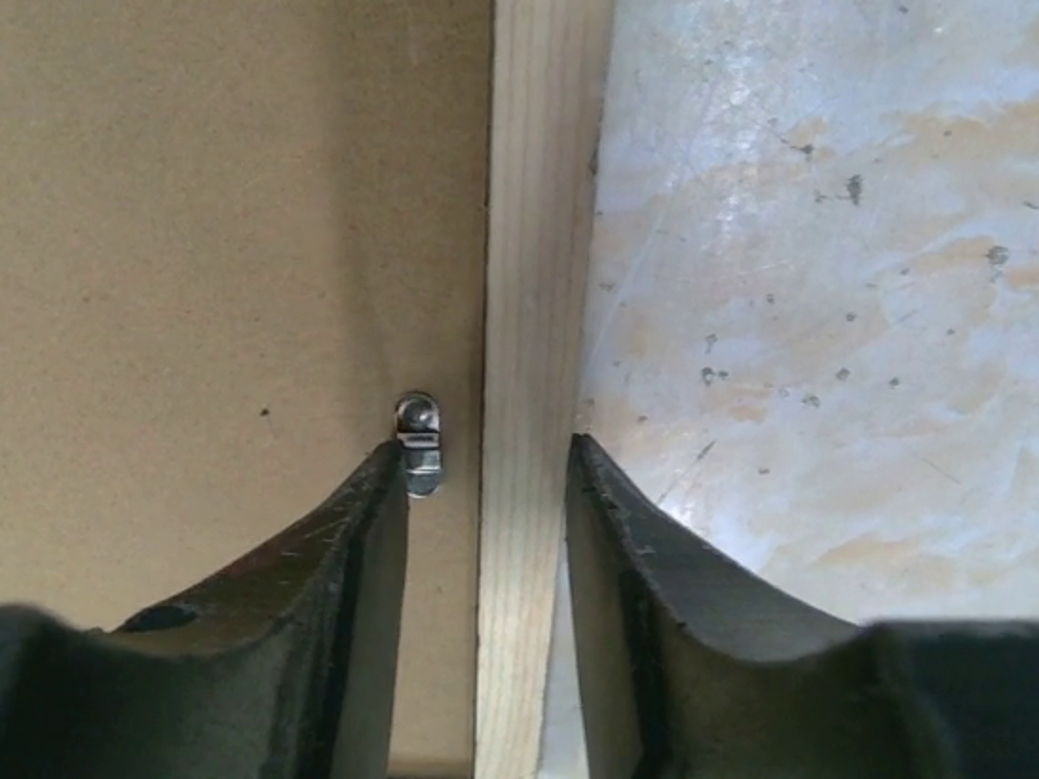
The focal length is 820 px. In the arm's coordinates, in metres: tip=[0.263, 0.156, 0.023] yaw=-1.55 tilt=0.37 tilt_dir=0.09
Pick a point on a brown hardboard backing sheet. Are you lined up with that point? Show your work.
Brown hardboard backing sheet: at (97, 97)
Spot straight below the gripper: (488, 447)
Offset right in the picture ≈ -0.058 m
Offset up in the picture ≈ 0.062 m
Picture right, in the arm's axes = (cos(yaw), sin(yaw)) = (cos(-1.55), sin(-1.55)) = (0.021, -1.000)
Picture up, in the arm's axes = (-sin(yaw), cos(yaw)) = (1.000, 0.021)
Move = offset right × picture right + offset up × picture up = -0.058 × (0.021, -1.000) + 0.062 × (1.000, 0.021) = (0.061, 0.059) m
Goal = tip + move = (0.263, 0.156) + (0.061, 0.059) = (0.324, 0.215) m
Distance to move = √(0.061² + 0.059²) = 0.085 m
Lined up (within 0.02 m)? 0.085 ≥ 0.02, so no
